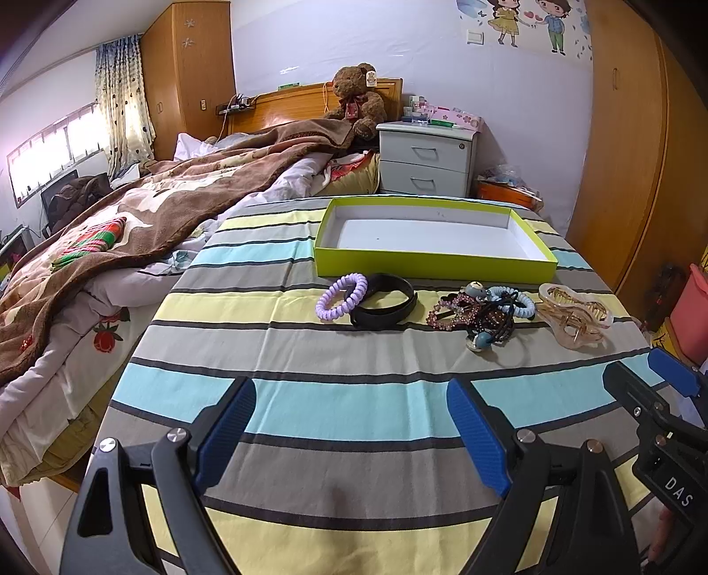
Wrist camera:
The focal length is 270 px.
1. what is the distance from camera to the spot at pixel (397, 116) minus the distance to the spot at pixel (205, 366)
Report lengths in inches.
39.1 in.
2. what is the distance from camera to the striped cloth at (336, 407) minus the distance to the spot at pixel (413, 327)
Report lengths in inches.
-2.0 in.
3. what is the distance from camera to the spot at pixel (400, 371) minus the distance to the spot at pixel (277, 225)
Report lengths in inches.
-7.7 in.
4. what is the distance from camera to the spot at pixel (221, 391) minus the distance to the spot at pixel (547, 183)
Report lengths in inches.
-35.5 in.
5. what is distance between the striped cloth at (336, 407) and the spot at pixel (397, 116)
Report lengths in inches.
59.5 in.
